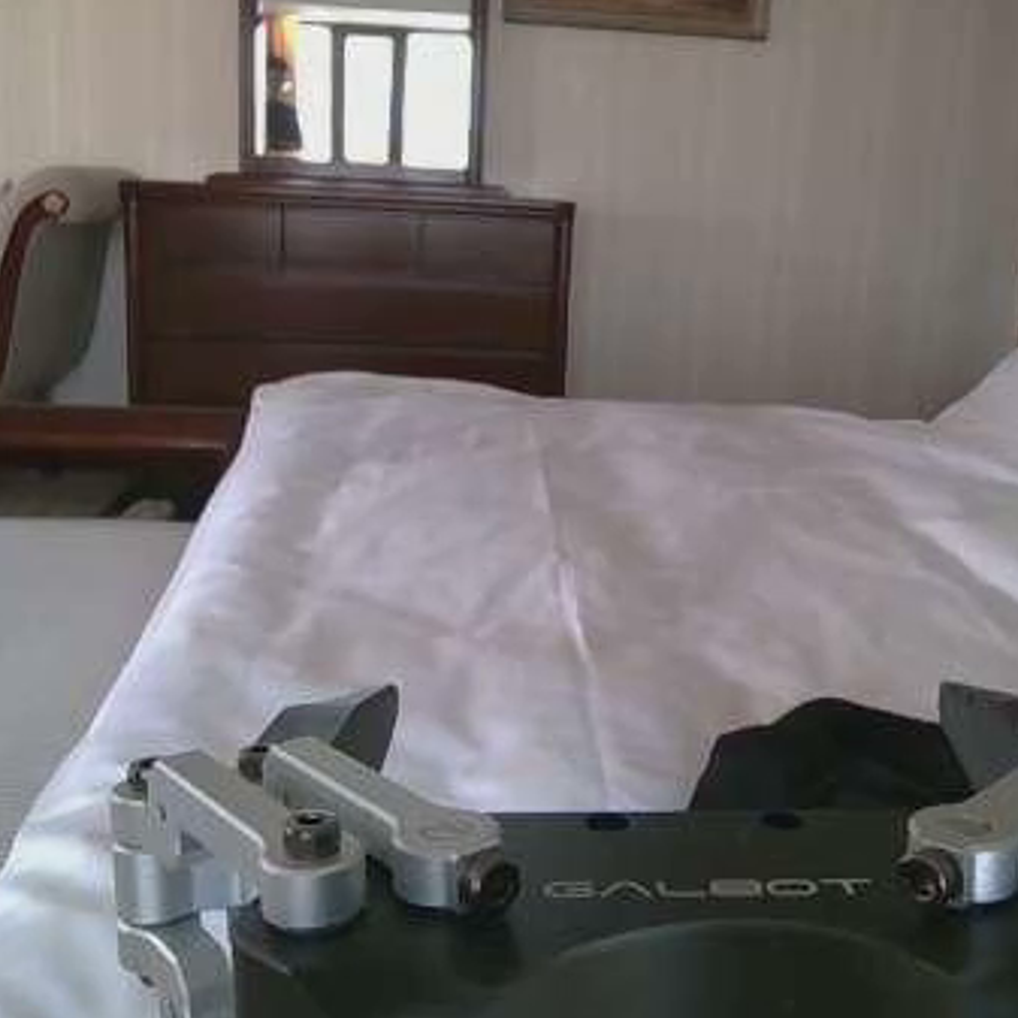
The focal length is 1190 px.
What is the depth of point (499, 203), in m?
3.140
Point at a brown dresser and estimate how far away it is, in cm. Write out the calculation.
Pixel: (261, 276)
Edges: (131, 289), (566, 289)
Size in the image = 566 - 131 = 435 px
True size: about 112.1 cm
Distance from the camera = focal length * true size / size in the image = 1190 * 112.1 / 435 = 306.7 cm
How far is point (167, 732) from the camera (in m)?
0.672
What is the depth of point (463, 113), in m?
3.495
